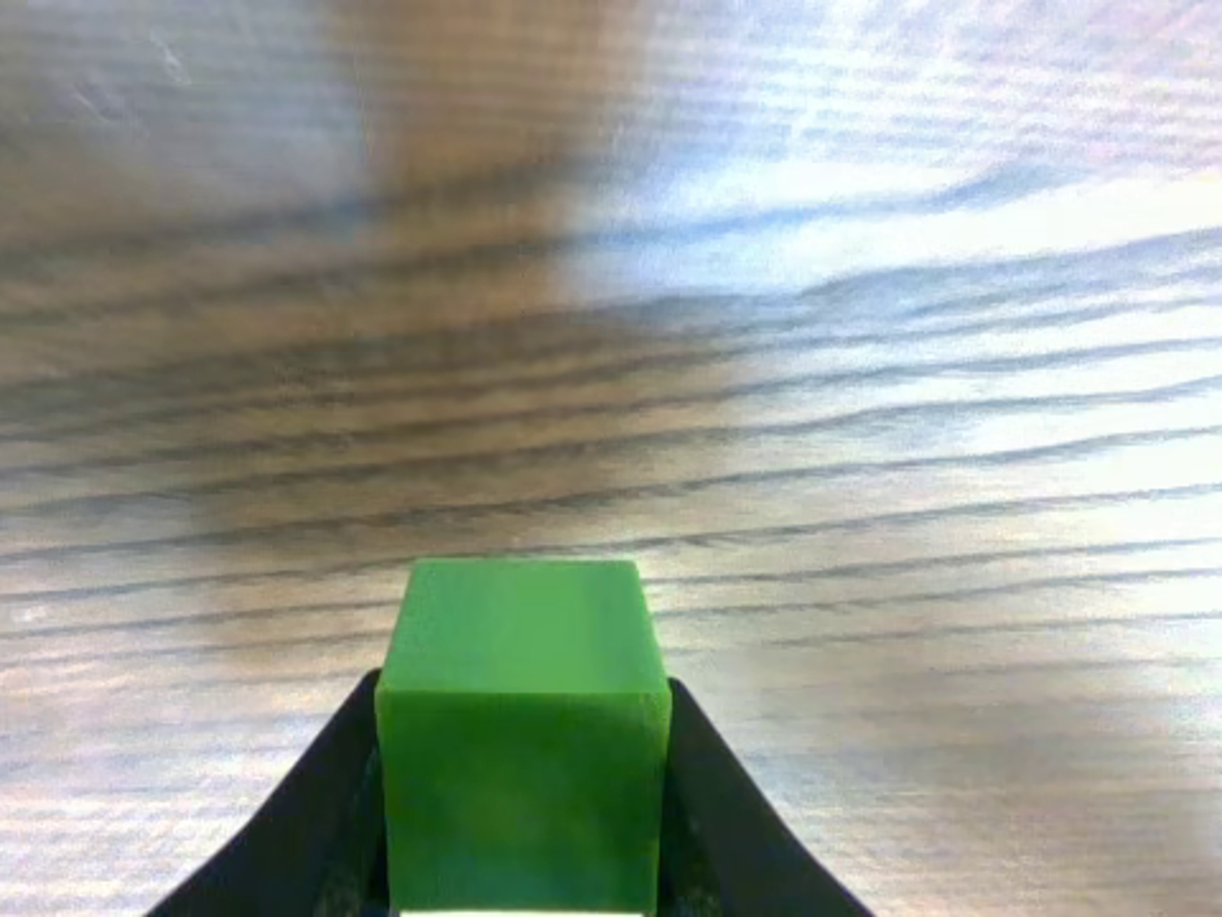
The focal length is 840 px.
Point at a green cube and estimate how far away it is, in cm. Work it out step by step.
Position in the image: (525, 686)
Edge pixels: (380, 737), (665, 737)
Size in pixels = 665 − 380 = 285 px
True size ≈ 2.6 cm
Distance = focal length × true size ÷ size in pixels = 840 × 2.6 ÷ 285 = 7.7 cm
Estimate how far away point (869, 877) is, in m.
0.177
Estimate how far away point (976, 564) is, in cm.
15.6
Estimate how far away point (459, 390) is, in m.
0.142
